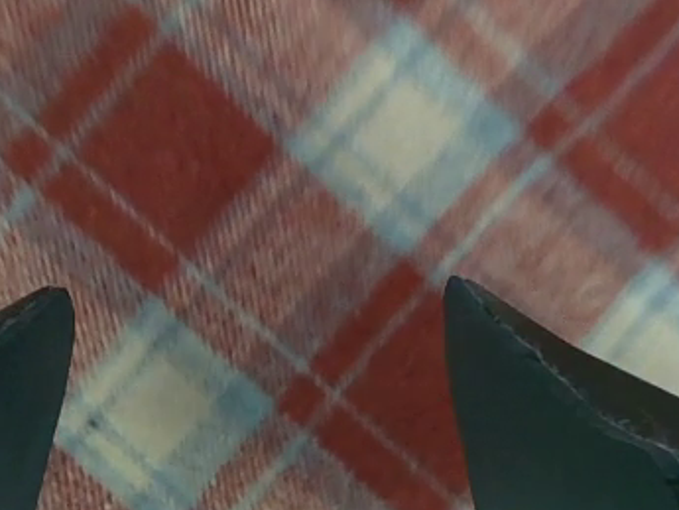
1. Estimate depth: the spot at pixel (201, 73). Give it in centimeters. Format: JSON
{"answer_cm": 18.3}
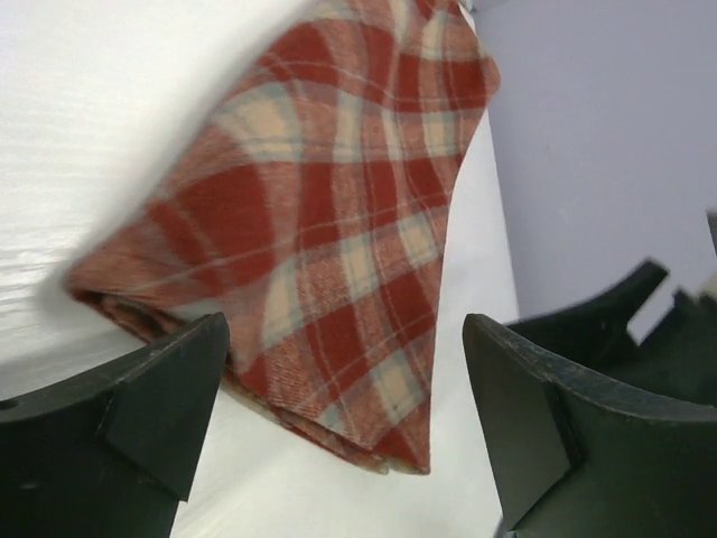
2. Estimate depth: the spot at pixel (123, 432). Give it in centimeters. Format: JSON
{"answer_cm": 8.6}
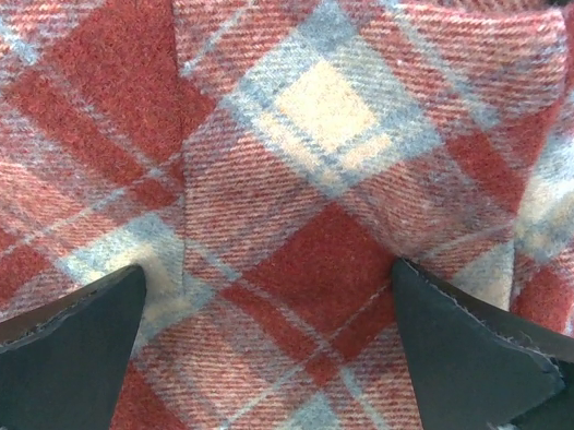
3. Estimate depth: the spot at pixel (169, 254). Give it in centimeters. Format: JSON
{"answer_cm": 14.4}
